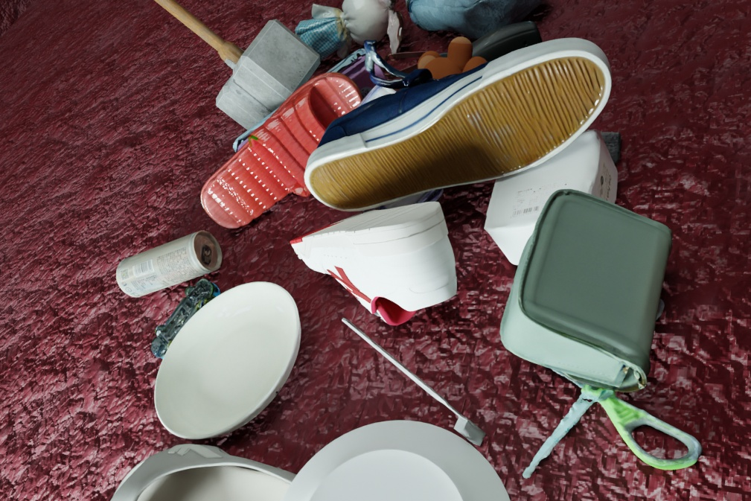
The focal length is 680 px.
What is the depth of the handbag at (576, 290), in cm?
49.9
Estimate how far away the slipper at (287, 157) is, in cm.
83.3
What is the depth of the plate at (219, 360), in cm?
71.0
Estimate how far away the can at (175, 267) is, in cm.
87.1
